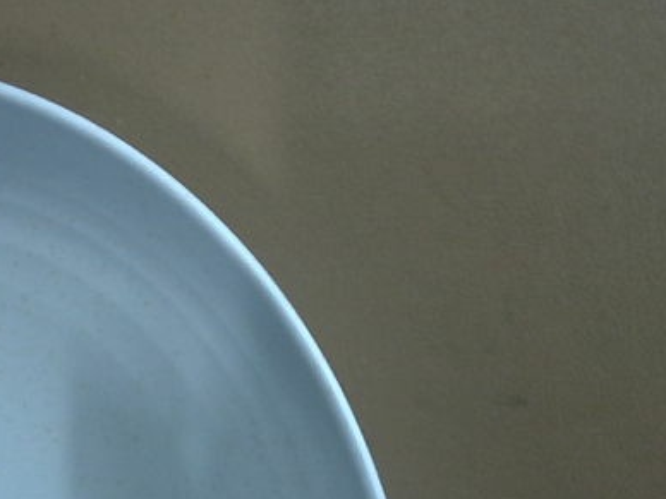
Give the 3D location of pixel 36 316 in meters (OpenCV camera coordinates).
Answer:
(-0.060, 0.014, 0.158)

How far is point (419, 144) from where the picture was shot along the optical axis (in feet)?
0.521

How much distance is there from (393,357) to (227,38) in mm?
74

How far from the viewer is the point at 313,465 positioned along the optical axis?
0.143 meters

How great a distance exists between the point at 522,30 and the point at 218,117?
0.207ft

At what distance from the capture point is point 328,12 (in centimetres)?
16.2

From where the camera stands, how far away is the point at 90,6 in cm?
16.7

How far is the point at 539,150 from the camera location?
0.157 meters

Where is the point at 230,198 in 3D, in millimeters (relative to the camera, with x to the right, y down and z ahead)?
(-21, -11, 162)

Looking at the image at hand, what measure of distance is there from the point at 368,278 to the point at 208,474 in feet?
0.162

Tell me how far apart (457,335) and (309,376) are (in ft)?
0.107

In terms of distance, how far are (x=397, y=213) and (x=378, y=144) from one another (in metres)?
0.014

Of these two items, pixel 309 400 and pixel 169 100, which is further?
pixel 169 100

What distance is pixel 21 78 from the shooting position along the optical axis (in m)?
0.167

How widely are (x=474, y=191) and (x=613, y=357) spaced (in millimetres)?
41

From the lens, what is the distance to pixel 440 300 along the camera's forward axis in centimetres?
15.7

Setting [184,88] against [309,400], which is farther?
[184,88]

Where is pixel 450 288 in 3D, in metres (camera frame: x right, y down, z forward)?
(0.023, 0.008, 0.157)

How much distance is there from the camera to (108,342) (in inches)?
6.14

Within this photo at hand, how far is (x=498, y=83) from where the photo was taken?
158 millimetres
